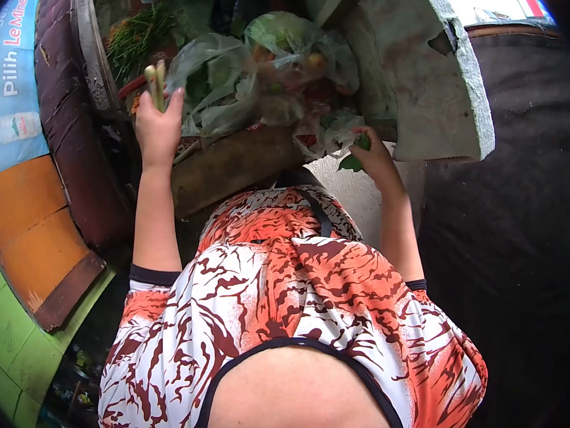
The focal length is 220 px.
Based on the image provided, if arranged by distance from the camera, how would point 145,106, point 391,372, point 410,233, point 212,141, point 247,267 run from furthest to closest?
point 212,141
point 410,233
point 145,106
point 247,267
point 391,372

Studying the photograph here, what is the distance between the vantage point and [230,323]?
169 millimetres

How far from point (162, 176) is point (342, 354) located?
30.5 centimetres

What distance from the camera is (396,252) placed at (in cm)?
36.8

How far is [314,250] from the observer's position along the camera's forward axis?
23.2cm

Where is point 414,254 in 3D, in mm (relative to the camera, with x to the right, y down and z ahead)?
(252, 78, 368)

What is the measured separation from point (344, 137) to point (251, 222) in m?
0.303

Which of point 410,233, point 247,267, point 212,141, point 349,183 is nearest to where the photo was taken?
point 247,267

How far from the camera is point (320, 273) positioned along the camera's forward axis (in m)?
0.213

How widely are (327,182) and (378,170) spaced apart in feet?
3.319

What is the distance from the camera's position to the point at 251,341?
0.156 meters

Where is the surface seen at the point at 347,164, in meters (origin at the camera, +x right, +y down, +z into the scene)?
(0.136, -0.105, 0.453)

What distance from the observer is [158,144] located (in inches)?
10.06

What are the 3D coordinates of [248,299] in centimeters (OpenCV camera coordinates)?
(-3.2, 7.8, 18.9)

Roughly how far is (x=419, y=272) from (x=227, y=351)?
38.0 cm

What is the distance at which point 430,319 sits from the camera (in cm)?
17.4

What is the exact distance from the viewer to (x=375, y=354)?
0.481ft

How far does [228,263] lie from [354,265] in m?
0.127

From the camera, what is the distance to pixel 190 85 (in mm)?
469

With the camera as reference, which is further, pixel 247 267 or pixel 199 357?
pixel 247 267

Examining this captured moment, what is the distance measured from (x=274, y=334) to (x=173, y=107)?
0.322 meters

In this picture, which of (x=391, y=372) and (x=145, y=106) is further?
(x=145, y=106)

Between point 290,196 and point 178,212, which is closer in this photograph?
point 290,196
